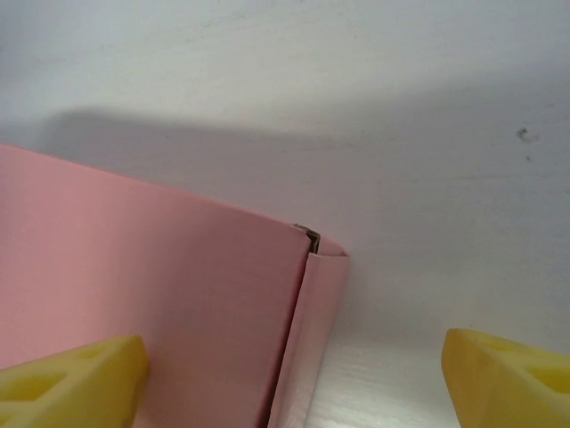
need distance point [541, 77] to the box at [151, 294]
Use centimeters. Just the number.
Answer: 12.9
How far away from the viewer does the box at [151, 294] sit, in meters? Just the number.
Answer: 0.098
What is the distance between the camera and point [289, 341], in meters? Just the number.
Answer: 0.083
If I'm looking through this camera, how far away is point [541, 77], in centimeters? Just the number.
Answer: 10.1
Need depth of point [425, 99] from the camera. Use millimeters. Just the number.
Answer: 112
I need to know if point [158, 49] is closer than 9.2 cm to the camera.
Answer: No
